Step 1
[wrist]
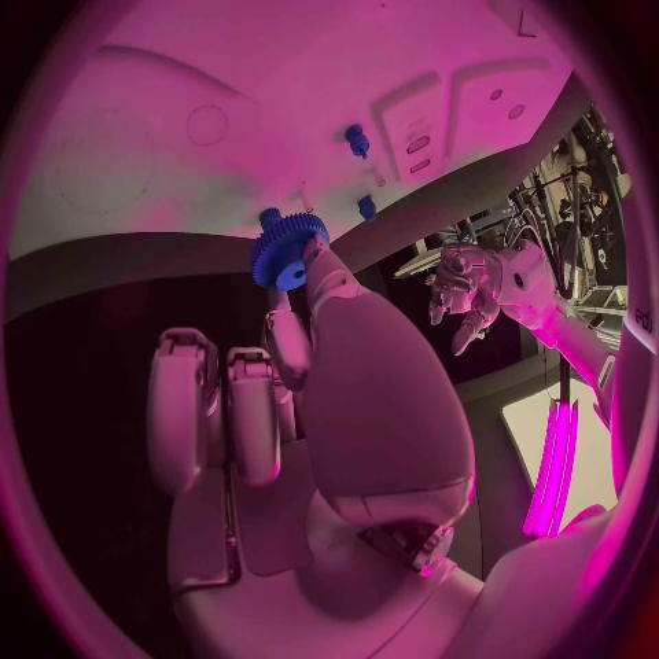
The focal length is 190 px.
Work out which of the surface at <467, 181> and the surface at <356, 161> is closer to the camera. surface at <356, 161>
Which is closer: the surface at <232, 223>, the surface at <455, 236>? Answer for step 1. surface at <232, 223>
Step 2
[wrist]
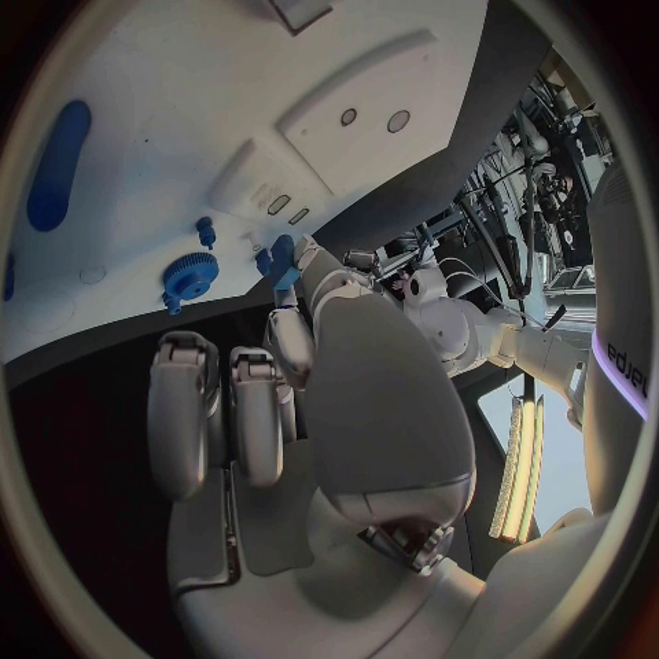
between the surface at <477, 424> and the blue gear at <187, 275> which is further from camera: surface at <477, 424>
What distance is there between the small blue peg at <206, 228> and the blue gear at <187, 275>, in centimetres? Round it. 5
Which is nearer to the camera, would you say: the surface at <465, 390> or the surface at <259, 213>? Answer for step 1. surface at <259, 213>
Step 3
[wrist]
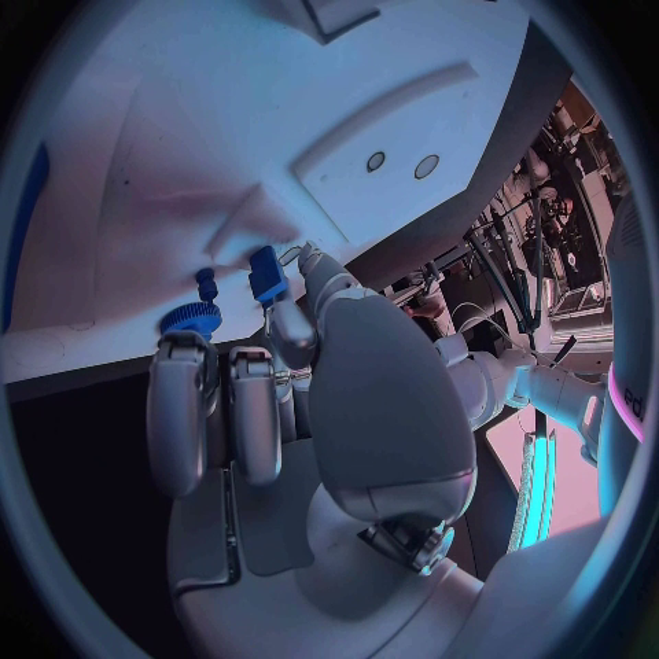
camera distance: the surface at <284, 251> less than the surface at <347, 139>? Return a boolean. False
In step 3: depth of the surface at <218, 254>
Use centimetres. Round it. 10
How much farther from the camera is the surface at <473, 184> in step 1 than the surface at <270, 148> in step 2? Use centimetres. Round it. 14
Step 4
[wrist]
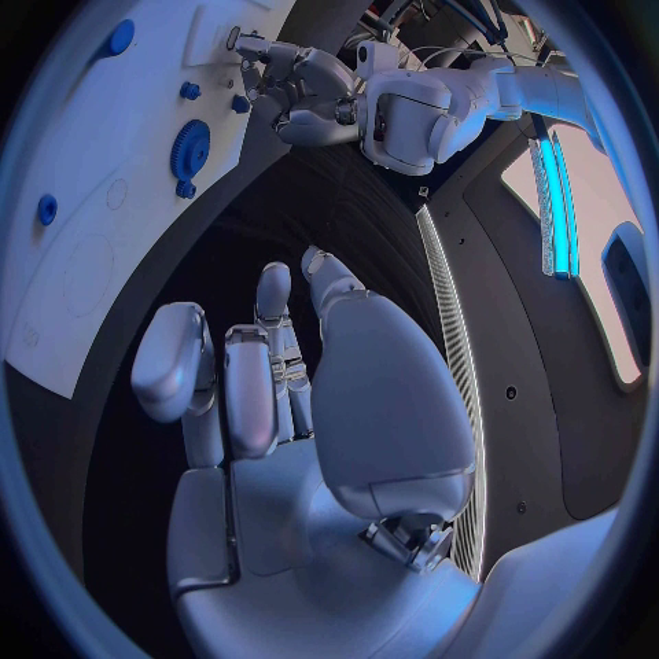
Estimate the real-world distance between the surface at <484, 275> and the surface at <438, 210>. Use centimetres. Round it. 129
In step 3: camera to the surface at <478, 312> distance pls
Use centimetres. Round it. 104
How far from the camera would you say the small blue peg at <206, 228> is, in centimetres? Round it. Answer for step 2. 12
